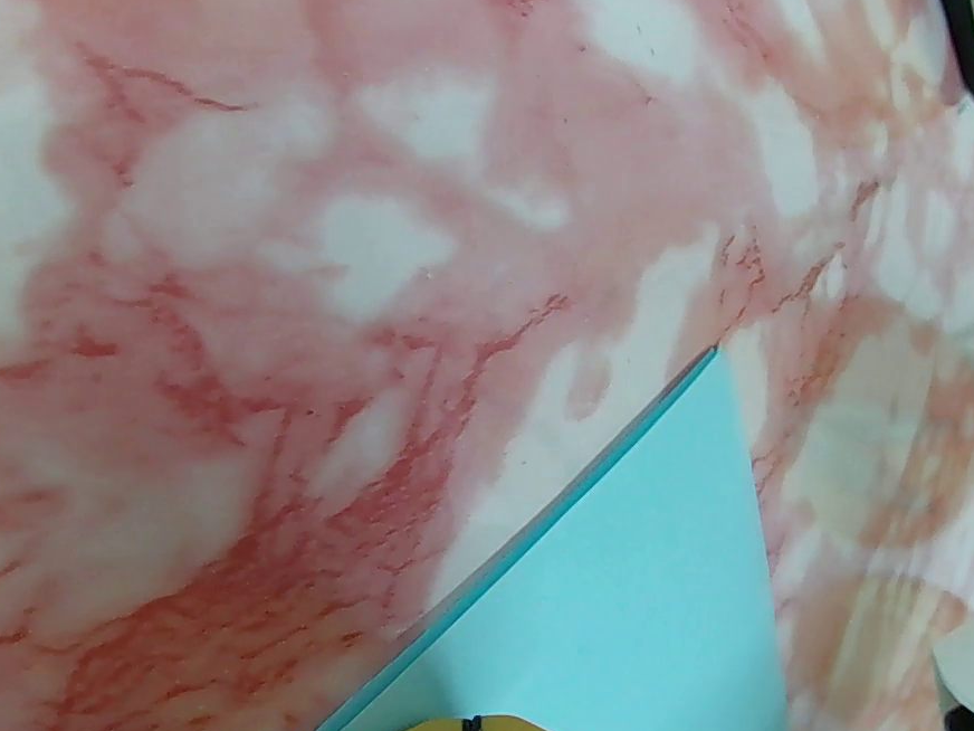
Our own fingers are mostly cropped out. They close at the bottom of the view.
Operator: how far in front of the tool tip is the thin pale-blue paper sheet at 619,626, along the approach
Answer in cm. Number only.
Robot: 2.3
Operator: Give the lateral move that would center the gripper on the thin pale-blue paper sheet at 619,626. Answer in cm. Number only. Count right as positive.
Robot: 3.1
